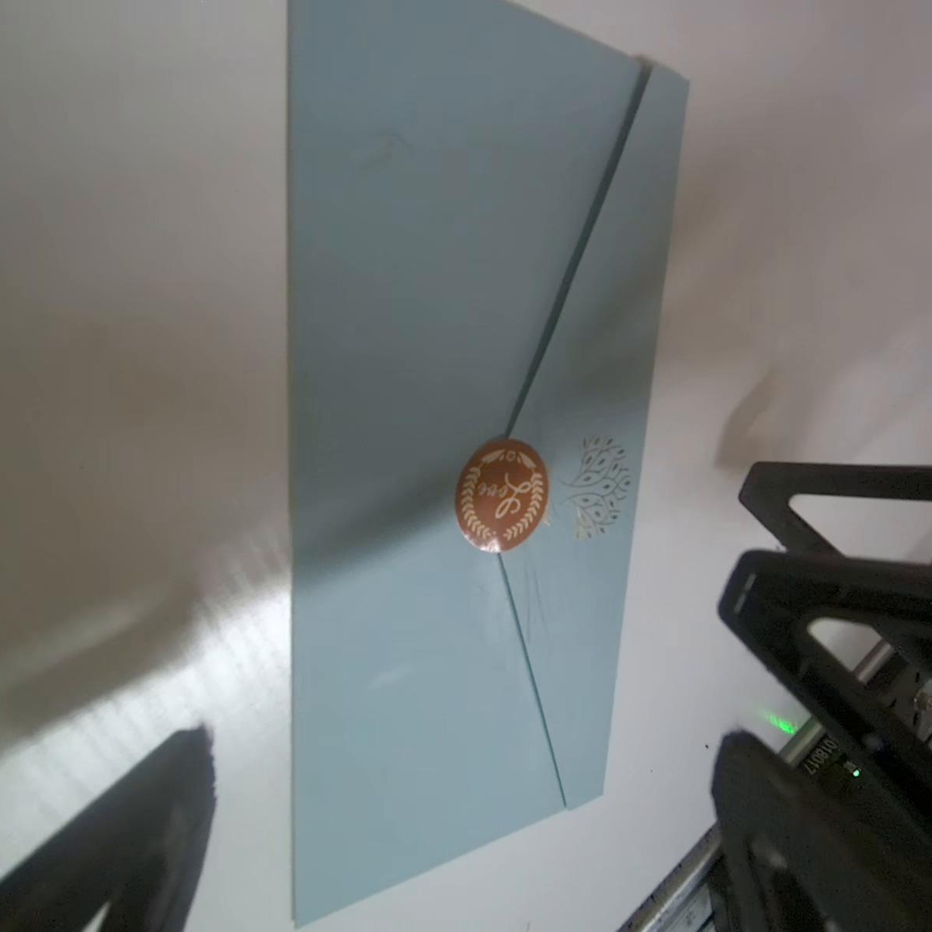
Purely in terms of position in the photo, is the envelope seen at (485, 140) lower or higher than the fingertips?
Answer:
higher
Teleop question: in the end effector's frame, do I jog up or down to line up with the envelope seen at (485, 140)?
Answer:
up
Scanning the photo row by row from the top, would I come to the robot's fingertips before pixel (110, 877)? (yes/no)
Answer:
yes
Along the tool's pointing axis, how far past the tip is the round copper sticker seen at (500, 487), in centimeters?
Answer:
6.4 centimeters
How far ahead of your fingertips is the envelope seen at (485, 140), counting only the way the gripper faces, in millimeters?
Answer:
79 millimeters
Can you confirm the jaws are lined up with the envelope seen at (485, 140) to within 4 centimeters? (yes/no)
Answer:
no
